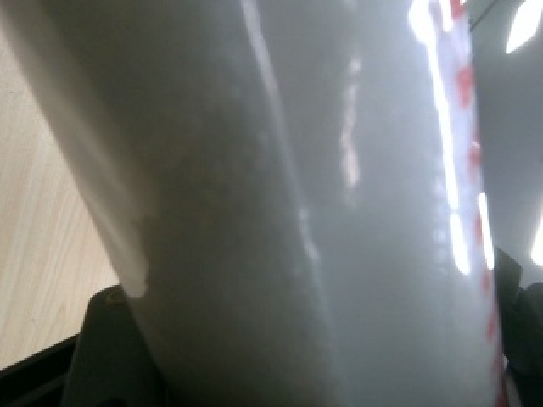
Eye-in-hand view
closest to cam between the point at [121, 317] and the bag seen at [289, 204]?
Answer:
the bag seen at [289, 204]
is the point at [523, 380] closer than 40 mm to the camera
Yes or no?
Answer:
No
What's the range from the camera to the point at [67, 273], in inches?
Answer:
The point at [67, 273] sits about 11 in away.
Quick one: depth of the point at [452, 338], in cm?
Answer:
6 cm, roughly.
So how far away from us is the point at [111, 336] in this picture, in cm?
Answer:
Roughly 7 cm.
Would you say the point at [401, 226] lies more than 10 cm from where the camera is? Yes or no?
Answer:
No
